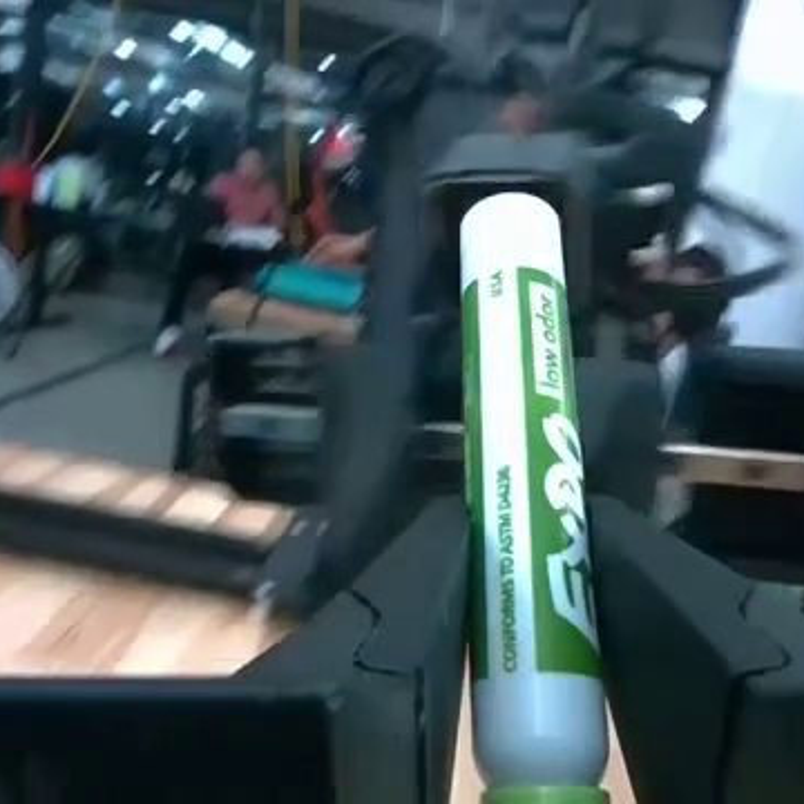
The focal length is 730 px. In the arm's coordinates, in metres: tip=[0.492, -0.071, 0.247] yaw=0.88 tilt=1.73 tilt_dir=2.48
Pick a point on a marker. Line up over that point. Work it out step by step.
Marker: at (537, 693)
Where the gripper would land: (531, 534)
Error right in the picture ≈ 0.001 m
Error up in the picture ≈ -0.028 m
Picture right, in the arm's axes = (cos(yaw), sin(yaw)) = (cos(0.88), sin(0.88)) = (0.637, 0.771)
Picture up, in the arm's axes = (-sin(yaw), cos(yaw)) = (-0.771, 0.637)
Move = error right · picture right + error up · picture up = 0.001 · (0.637, 0.771) + (-0.028) · (-0.771, 0.637) = (0.022, -0.017) m
Goal = tip + move = (0.492, -0.071) + (0.022, -0.017) = (0.514, -0.088) m
Length of the move = √(0.022² + (-0.017)²) = 0.028 m
Already lined up (within 0.02 m)? 0.028 ≥ 0.02, so no
